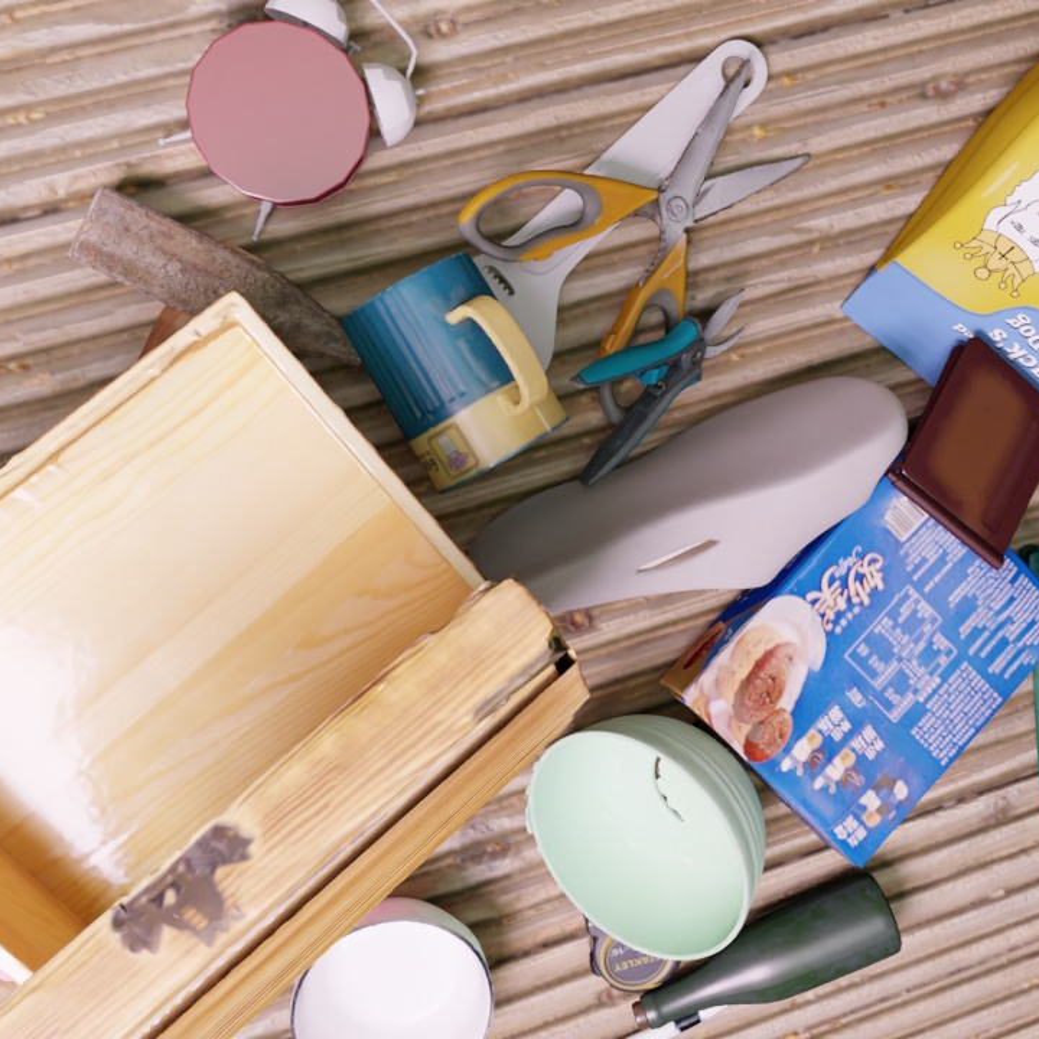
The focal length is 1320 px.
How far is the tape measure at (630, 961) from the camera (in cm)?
83.1
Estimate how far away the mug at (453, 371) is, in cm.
70.0
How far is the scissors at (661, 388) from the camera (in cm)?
76.1
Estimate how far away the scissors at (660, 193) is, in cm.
76.7
